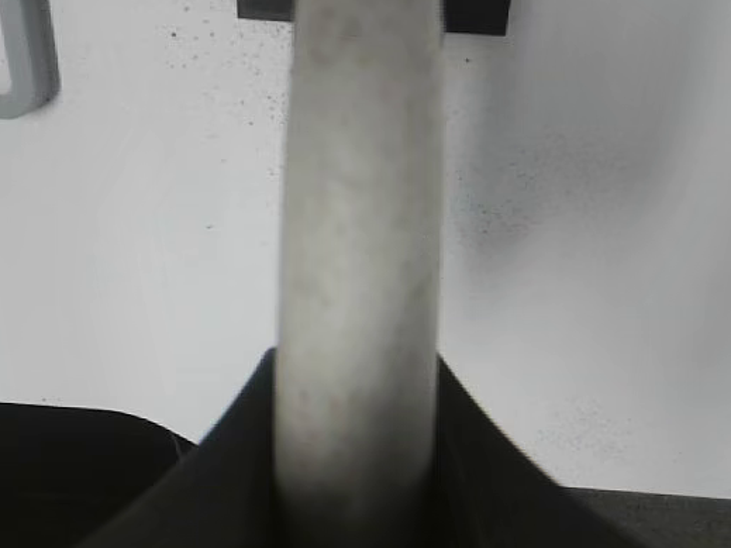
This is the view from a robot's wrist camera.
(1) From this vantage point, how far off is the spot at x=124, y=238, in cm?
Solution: Maybe 24.3 centimeters.
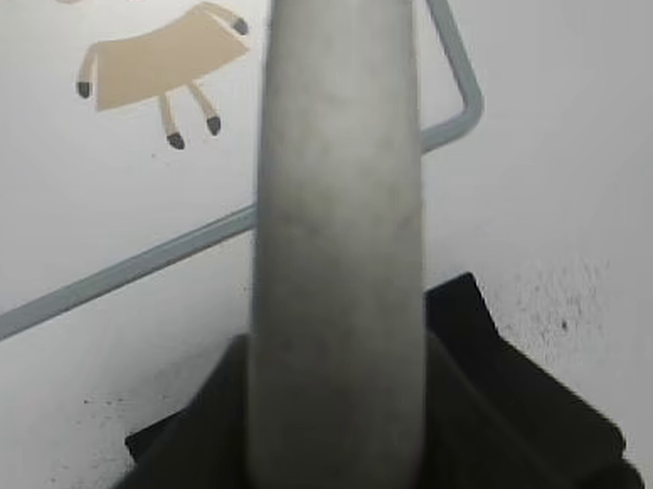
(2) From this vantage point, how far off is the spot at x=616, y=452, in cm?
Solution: Maybe 23.4 centimeters.
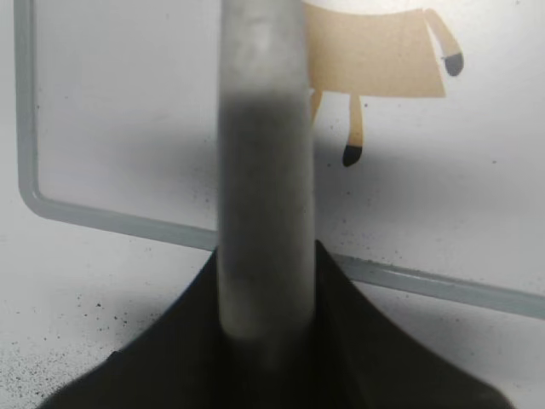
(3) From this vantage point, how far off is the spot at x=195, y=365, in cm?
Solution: Maybe 6.5 centimeters.
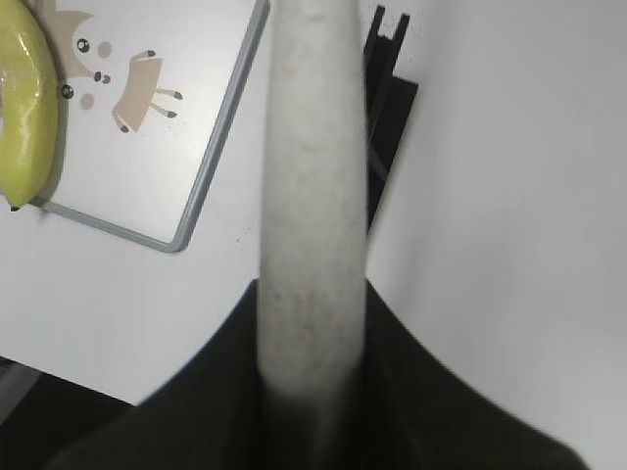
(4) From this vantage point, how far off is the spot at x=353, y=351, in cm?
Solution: Maybe 8.3 centimeters.
